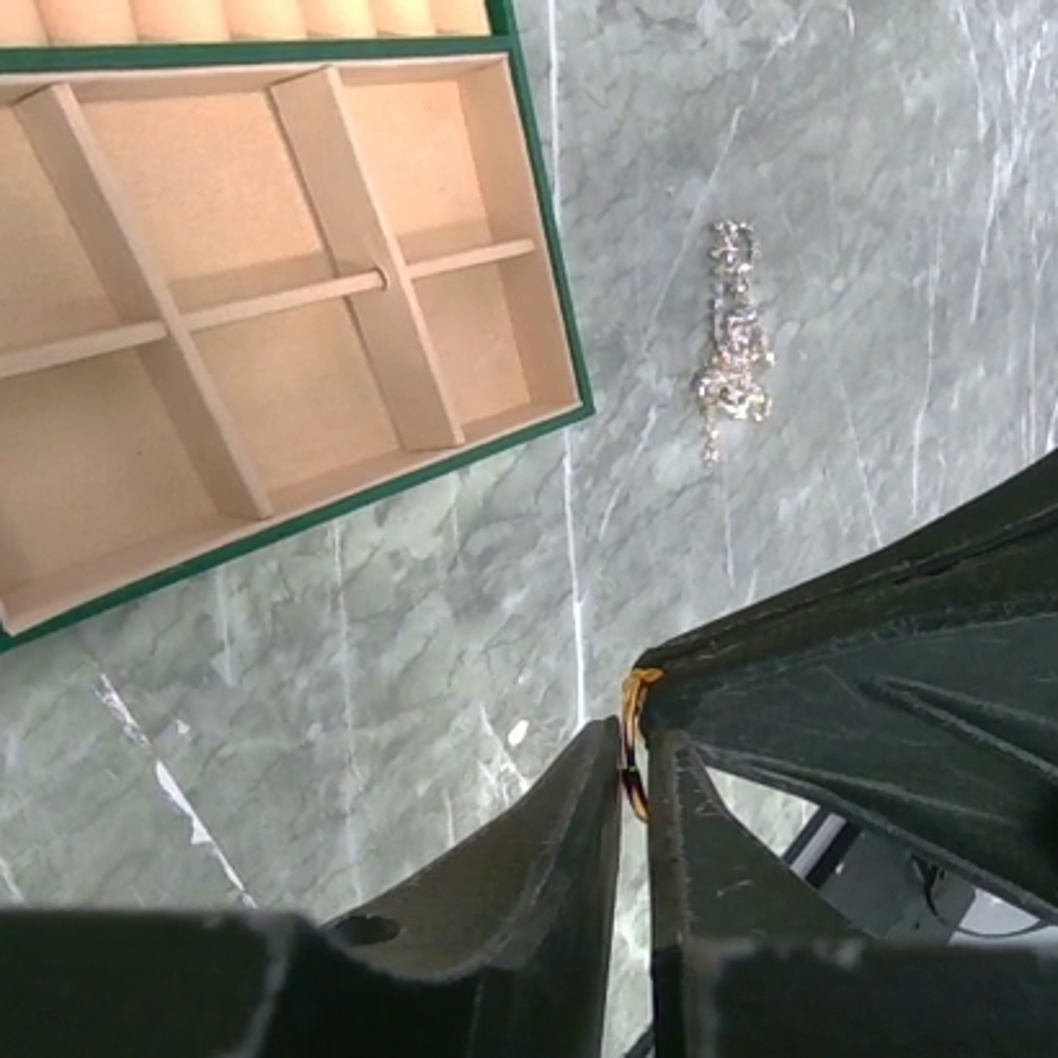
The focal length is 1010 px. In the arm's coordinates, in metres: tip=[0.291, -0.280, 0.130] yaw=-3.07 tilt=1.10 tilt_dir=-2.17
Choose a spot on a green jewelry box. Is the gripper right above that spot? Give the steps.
Green jewelry box: at (192, 298)
Going straight down, the gripper lands at: (241, 663)
Gap right in the picture ≈ -0.013 m
Gap up in the picture ≈ 0.075 m
Picture right, in the arm's axes = (cos(yaw), sin(yaw)) = (cos(-3.07), sin(-3.07)) = (-0.997, -0.072)
Picture up, in the arm's axes = (-sin(yaw), cos(yaw)) = (0.072, -0.997)
Move = gap right · picture right + gap up · picture up = -0.013 · (-0.997, -0.072) + 0.075 · (0.072, -0.997) = (0.018, -0.074) m
Goal = tip + move = (0.291, -0.280) + (0.018, -0.074) = (0.309, -0.354) m
Distance to move = √(0.018² + (-0.074)²) = 0.076 m
Lined up (within 0.02 m)? 0.076 ≥ 0.02, so no
